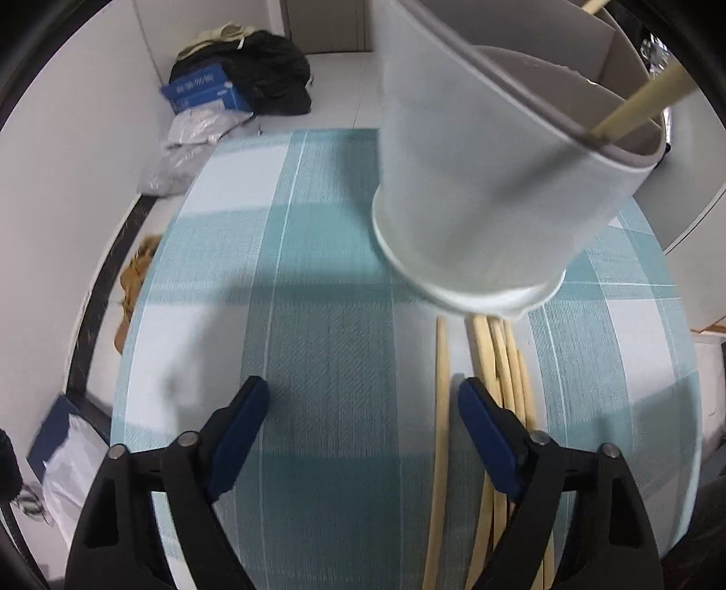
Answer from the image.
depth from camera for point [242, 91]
It's roughly 73.8 cm from the lens.
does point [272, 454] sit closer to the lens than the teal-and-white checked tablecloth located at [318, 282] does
yes
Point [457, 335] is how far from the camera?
About 11.0 cm from the camera.
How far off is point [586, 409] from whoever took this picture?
Approximately 9.2 cm.
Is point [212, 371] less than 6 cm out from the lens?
no
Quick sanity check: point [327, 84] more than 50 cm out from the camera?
yes
